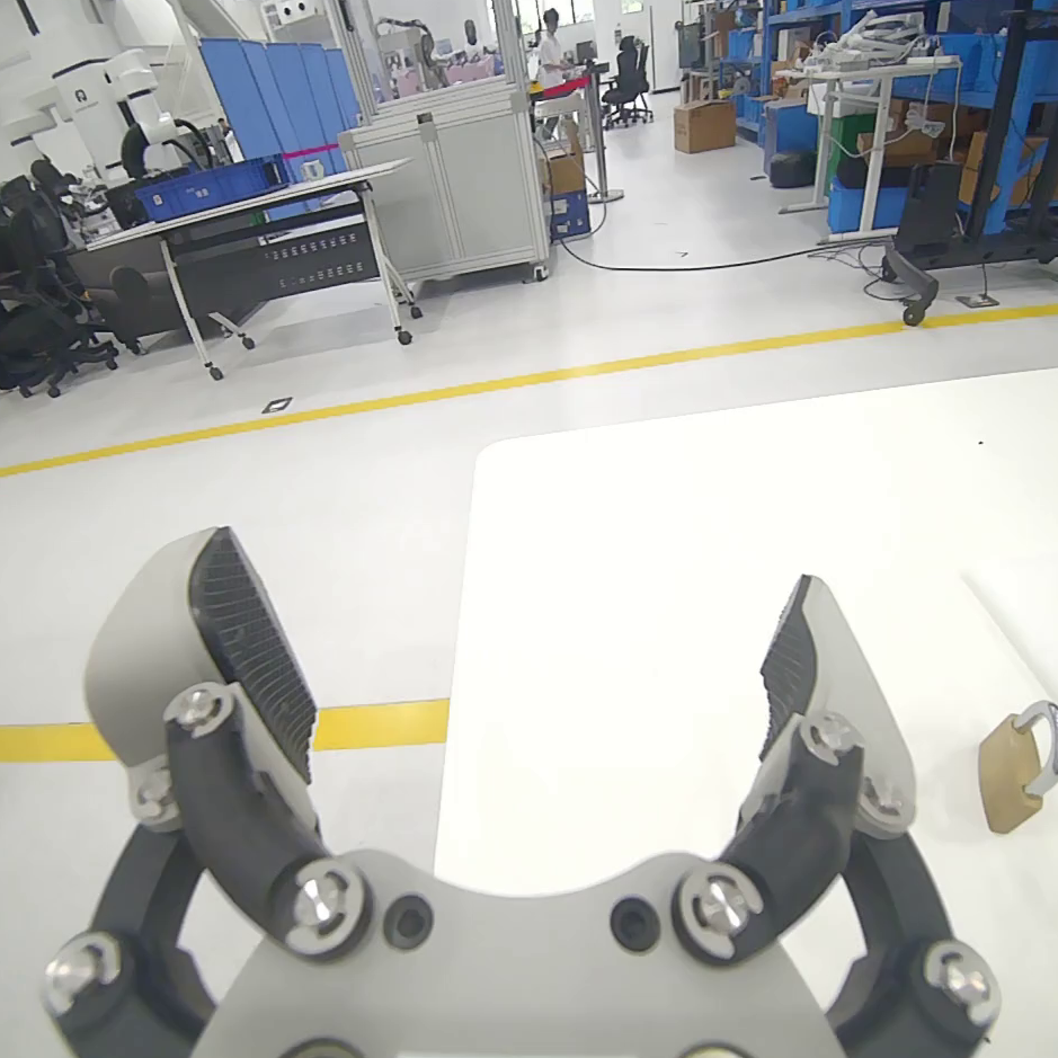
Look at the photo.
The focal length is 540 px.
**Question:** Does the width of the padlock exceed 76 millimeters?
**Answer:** No.

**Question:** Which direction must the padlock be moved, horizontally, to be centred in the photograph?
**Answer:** left

